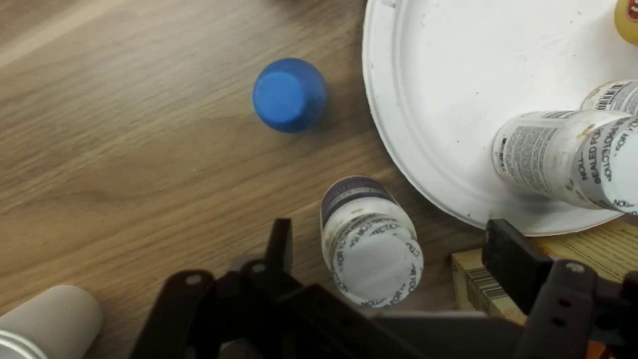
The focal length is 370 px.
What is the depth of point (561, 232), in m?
0.218
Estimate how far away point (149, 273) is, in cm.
24.0
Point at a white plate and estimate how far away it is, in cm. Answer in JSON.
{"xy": [475, 61], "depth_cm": 21.3}
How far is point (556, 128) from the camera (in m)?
0.173
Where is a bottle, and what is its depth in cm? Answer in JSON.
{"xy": [565, 151], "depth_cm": 16.2}
